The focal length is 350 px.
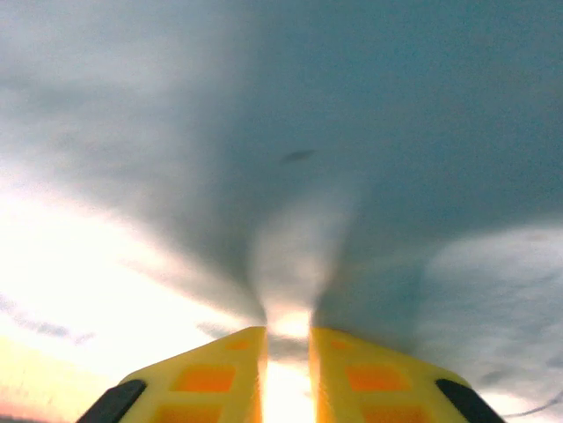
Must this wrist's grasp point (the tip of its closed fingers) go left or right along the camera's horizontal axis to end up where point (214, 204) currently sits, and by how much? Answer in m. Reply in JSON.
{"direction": "left", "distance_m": 0.018}

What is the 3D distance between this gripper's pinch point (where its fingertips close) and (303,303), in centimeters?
1.4

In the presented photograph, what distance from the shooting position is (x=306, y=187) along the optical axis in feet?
0.24

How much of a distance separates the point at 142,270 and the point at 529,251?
105 millimetres

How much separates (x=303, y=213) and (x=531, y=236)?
48 mm

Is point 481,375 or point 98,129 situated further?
point 481,375

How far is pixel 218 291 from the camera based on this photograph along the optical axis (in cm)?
10.9

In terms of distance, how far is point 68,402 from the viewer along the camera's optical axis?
261mm

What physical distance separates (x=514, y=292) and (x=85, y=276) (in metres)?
0.13

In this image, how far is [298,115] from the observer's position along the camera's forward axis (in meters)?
0.06

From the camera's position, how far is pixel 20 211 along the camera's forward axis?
0.10m

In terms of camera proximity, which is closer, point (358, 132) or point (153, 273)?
point (358, 132)

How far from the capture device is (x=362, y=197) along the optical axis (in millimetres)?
73

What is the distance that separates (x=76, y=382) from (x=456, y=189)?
0.818 feet

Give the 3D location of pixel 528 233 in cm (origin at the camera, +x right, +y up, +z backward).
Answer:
(5.1, -0.4, -7.0)

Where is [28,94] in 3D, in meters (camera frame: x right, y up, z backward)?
(-0.054, 0.026, -0.073)

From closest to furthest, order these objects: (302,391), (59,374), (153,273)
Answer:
(153,273) < (302,391) < (59,374)

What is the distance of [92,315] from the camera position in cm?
14.2

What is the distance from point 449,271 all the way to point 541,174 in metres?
0.03

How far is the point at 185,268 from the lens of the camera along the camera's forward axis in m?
0.10

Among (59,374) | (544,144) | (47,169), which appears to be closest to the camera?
(544,144)

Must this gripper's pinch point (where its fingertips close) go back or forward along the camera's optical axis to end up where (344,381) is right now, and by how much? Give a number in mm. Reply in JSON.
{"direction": "back", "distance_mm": 29}

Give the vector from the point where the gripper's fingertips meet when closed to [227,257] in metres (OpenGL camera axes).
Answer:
(-0.017, 0.023, -0.003)

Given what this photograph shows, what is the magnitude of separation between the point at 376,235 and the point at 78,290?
4.45 inches

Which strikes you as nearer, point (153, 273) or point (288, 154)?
point (288, 154)

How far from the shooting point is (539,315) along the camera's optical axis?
0.282ft

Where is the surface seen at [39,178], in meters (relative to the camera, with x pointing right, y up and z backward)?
(-0.065, 0.010, -0.091)
